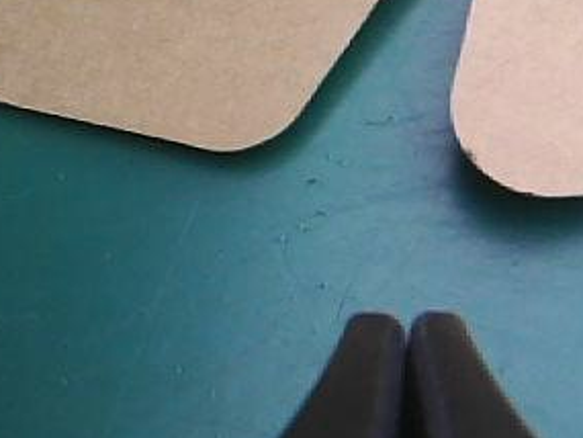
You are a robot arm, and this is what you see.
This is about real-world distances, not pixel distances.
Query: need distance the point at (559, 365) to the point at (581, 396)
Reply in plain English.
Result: roughly 8 mm
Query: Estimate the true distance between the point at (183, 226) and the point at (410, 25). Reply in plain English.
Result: My estimate is 73 mm.
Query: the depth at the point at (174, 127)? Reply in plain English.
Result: Its depth is about 242 mm.
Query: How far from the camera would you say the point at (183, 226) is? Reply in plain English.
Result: Roughly 238 mm.
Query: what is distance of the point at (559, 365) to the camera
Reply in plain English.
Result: 215 mm or so.
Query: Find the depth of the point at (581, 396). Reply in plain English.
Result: Estimated at 213 mm.
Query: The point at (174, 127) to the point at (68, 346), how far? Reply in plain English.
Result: ~54 mm
